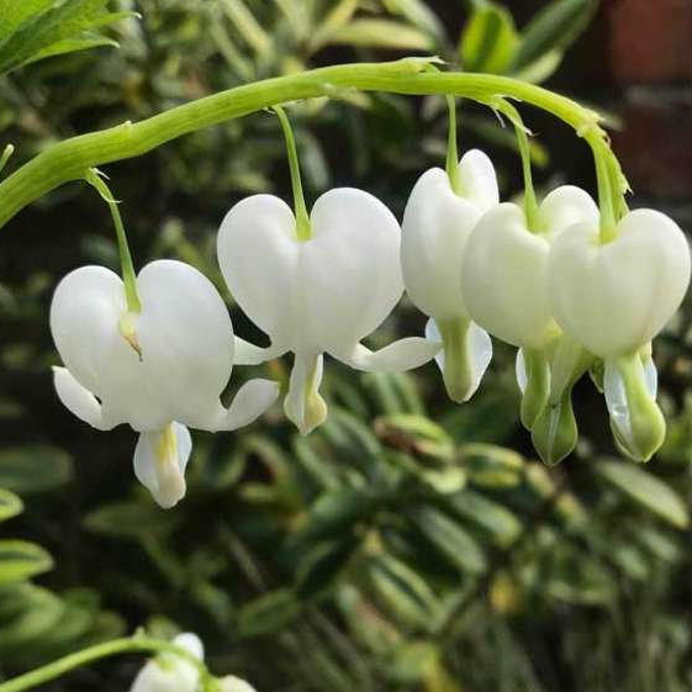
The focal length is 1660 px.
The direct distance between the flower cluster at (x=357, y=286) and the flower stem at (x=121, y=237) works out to 3.5 centimetres.
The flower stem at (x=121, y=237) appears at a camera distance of 23.7 centimetres.
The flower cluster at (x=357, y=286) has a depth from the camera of 24.2 centimetres.
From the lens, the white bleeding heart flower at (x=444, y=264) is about 23.9 centimetres away.
